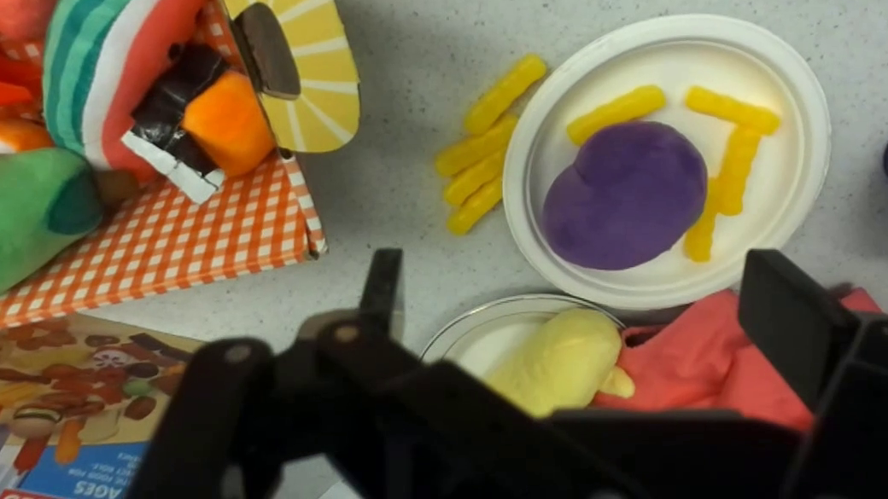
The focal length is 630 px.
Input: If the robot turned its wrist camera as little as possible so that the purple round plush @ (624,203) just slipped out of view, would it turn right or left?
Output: left
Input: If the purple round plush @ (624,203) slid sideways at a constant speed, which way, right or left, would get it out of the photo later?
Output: left
